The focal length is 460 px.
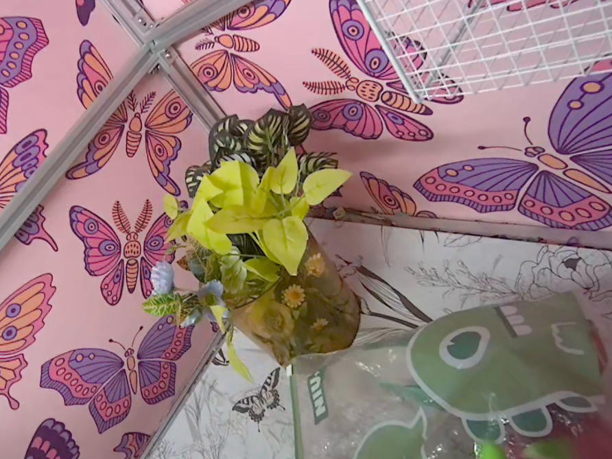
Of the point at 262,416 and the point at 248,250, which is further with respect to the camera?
the point at 262,416

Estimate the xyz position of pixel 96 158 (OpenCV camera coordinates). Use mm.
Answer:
(-334, -107, 683)

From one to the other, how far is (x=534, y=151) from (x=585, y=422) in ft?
0.919

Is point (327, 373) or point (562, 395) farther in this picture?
point (327, 373)

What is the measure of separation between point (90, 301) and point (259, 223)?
0.383 meters

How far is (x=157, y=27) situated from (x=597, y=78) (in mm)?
537

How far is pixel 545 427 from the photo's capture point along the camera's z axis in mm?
389

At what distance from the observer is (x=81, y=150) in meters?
0.644

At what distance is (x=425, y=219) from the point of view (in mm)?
744

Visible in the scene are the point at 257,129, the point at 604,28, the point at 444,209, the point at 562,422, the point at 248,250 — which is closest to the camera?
the point at 562,422

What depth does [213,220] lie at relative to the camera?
0.473m

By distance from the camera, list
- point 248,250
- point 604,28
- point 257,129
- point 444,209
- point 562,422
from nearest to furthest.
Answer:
point 562,422 < point 604,28 < point 257,129 < point 248,250 < point 444,209

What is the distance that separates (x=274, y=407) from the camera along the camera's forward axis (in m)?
0.646

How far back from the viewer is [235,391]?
2.300ft

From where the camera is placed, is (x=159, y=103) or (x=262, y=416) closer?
(x=262, y=416)

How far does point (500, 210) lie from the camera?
66.8cm

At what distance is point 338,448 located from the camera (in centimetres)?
50.3

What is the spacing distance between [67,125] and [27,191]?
11.8 cm

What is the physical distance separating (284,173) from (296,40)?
0.201m

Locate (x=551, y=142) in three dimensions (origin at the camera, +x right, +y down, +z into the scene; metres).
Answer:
(0.236, -0.082, 0.552)

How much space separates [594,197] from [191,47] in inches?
21.28

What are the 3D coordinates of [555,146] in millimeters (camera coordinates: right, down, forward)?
(241, -78, 554)

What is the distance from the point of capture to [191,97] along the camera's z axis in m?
0.774
